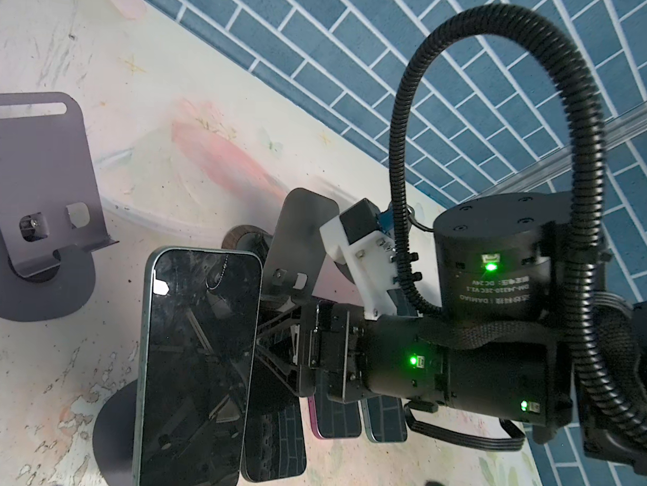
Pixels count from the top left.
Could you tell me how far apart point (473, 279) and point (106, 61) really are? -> 39.1 centimetres
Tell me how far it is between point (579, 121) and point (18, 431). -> 31.2 centimetres
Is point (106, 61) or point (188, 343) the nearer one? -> point (188, 343)
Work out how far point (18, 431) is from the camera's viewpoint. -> 17.0 centimetres
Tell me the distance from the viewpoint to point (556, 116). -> 82.6 centimetres
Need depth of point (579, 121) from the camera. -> 16.3 centimetres
